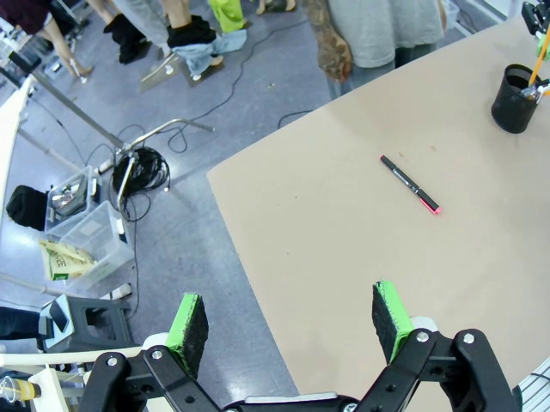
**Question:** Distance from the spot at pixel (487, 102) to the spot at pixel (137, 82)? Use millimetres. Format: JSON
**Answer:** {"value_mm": 2527}

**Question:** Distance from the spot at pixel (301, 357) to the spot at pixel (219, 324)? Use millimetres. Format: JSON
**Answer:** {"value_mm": 1073}

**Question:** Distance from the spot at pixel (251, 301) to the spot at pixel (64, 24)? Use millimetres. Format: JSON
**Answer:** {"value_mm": 4448}

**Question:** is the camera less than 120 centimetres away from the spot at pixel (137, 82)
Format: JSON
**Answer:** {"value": false}

